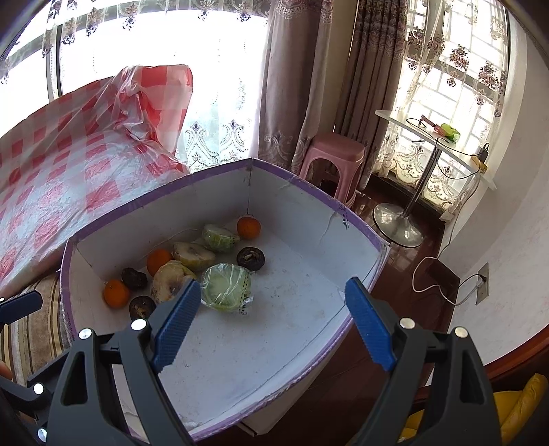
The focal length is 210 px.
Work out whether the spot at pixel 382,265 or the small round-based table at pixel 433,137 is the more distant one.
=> I'd go with the small round-based table at pixel 433,137.
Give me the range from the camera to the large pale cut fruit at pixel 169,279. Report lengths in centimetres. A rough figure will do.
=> The camera is 23 centimetres from the large pale cut fruit at pixel 169,279.
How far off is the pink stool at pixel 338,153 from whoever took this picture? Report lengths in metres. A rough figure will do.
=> Roughly 0.98 metres from the viewpoint.
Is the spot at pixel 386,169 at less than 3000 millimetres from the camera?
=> yes
